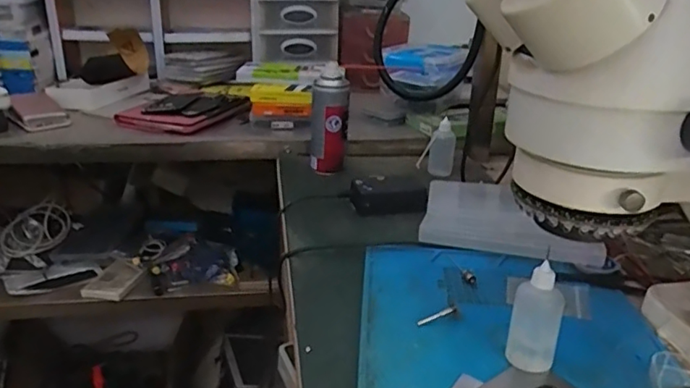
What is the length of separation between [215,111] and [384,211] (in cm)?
36.2

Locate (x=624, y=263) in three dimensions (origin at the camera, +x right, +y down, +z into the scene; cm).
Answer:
(27.3, 6.7, 53.5)

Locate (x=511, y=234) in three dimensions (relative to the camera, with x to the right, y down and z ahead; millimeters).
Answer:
(169, 42, 557)

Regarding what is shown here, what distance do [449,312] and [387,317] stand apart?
53mm

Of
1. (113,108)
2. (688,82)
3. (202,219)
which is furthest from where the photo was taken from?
(202,219)

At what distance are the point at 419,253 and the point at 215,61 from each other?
2.127ft

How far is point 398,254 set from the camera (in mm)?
567

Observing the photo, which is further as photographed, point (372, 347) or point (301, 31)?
point (301, 31)

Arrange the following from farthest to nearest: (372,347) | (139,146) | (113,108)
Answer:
(113,108) > (139,146) > (372,347)

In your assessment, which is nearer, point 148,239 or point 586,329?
point 586,329

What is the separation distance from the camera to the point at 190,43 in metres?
1.028

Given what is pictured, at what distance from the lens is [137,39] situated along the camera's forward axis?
0.973m

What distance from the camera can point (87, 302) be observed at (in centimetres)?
86.3

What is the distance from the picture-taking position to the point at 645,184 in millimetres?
303

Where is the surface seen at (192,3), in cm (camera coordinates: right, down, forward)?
(-27.6, -34.4, 98.8)

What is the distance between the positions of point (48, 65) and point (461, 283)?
2.589 feet

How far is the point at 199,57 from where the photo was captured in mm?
1018

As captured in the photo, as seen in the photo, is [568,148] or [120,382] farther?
[120,382]

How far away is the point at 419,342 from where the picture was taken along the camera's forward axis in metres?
0.444

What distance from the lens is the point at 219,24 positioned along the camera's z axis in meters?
1.048

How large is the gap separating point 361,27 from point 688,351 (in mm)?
753

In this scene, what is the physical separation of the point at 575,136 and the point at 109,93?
2.649 feet

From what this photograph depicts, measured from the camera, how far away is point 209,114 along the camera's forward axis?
84.1 centimetres
